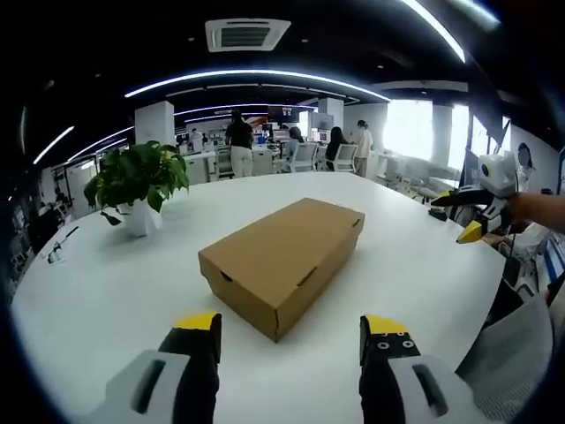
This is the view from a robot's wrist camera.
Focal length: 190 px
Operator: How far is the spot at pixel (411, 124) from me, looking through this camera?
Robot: I'd estimate 3.4 meters.
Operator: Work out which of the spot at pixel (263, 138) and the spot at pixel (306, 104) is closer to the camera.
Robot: That would be the spot at pixel (263, 138).
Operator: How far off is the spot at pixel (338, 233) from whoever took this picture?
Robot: It's roughly 0.3 meters from the lens.
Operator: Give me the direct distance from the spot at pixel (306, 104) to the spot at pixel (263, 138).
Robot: That's roughly 2.4 meters.
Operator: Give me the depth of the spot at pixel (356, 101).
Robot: Roughly 4.7 meters from the viewpoint.
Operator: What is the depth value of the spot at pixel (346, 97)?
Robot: 4.5 meters.
